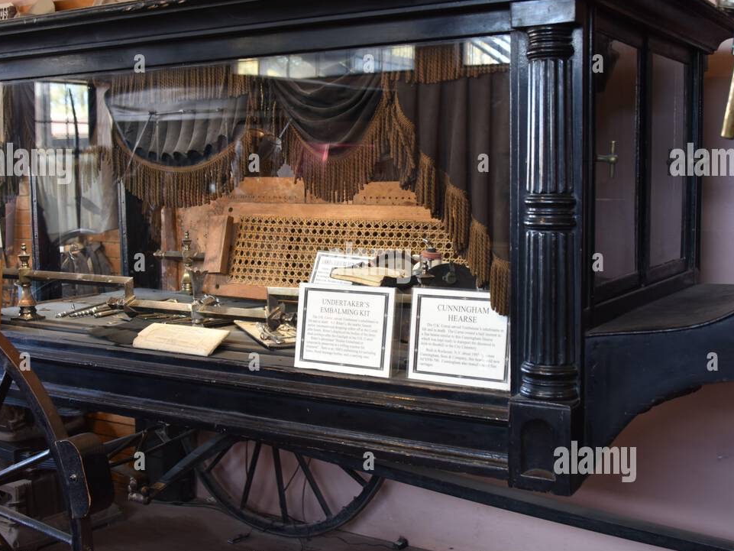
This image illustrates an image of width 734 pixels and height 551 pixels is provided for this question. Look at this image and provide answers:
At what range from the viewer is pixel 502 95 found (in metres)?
1.96

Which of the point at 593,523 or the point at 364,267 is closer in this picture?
the point at 593,523

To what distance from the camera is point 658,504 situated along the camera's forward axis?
2.99 meters

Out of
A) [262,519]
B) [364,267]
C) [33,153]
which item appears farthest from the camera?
[262,519]

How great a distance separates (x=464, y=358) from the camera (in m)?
2.06

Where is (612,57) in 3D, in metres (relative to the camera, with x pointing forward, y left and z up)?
(2.00, -0.53, 0.47)

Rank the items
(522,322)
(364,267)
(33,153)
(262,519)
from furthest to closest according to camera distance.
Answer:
(262,519) → (33,153) → (364,267) → (522,322)

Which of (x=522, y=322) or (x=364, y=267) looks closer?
(x=522, y=322)

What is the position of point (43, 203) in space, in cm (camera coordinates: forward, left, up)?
(316, 111, 25)

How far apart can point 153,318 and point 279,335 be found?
20.4 inches

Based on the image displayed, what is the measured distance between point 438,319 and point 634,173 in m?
0.59

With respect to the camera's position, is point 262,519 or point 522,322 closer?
point 522,322

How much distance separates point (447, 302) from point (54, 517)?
2319mm

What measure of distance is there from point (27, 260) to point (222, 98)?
103 cm

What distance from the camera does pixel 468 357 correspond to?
6.75ft

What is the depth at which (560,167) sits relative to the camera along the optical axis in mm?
1798

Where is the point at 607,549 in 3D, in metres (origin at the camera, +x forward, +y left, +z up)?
(3.13, -0.83, -0.94)

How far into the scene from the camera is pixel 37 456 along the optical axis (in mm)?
2147

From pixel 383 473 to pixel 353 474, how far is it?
1422 millimetres

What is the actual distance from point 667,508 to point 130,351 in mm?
1776

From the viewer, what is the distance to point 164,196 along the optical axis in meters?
2.96

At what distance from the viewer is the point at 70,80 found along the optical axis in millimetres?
2750

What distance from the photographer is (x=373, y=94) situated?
2262 millimetres
